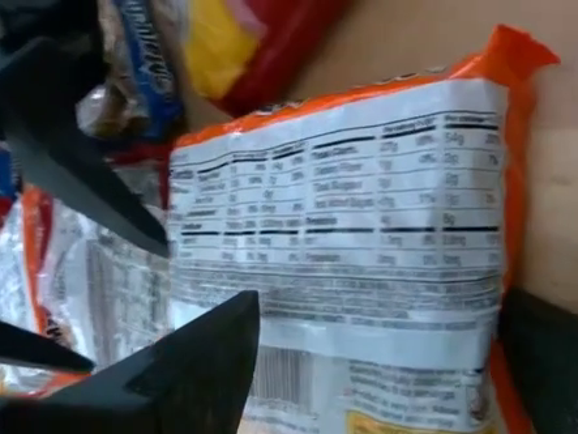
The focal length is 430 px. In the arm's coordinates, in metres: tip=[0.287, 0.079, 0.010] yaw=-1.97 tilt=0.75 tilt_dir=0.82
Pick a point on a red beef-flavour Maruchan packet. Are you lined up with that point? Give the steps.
Red beef-flavour Maruchan packet: pixel (349, 194)
Where the gripper would land, going straight down: (382, 307)
Offset right in the picture: about -0.005 m
Offset up in the picture: about 0.029 m
Picture right, in the arm's axes = (cos(yaw), sin(yaw)) = (cos(-1.97), sin(-1.97)) = (-0.389, -0.921)
Picture up, in the arm's axes = (-sin(yaw), cos(yaw)) = (0.921, -0.389)
Move = offset right * picture right + offset up * picture up = -0.005 * (-0.389, -0.921) + 0.029 * (0.921, -0.389) = (0.029, -0.007) m
Goal = tip + move = (0.287, 0.079) + (0.029, -0.007) = (0.316, 0.072) m
Distance to move = sqrt(0.029^2 + (-0.007)^2) = 0.030 m
Lined up (within 0.02 m)? 0.030 >= 0.02, so no
